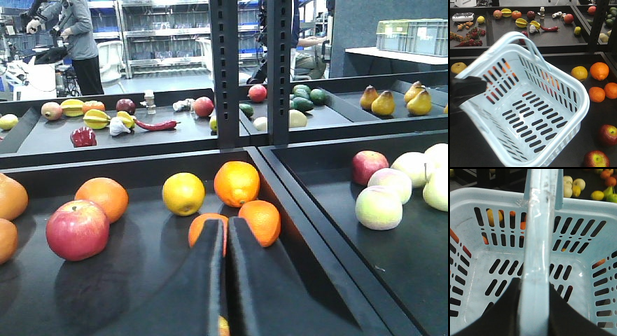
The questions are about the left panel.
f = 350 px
Operator: What's the minimum gripper opening that fits around the oranges located at x=237, y=183? Use mm. Leave out the unit.
Robot: 93
